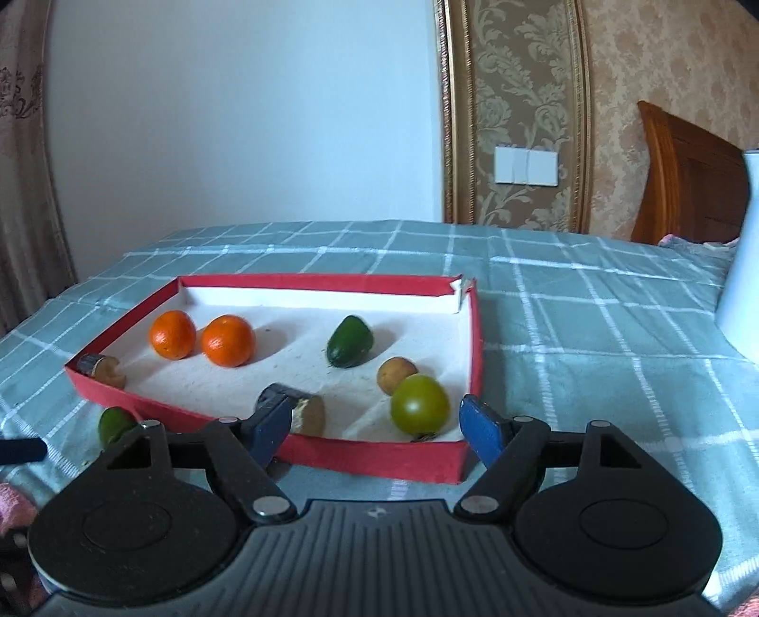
Input: which one closer to camera, the dark green avocado seen at (349, 348) or the yellow-green tomato seen at (420, 405)?
Options: the yellow-green tomato | the dark green avocado
Output: the yellow-green tomato
Input: Tell me: the grey-green bedspread seen at (593, 304) or the wallpaper seen at (517, 95), which is nearer the camera?
Options: the wallpaper | the grey-green bedspread
Output: the grey-green bedspread
Input: Does a 2 cm opening suffice to grasp the dark green avocado seen at (349, 348) across its width?
Options: Yes | No
Output: No
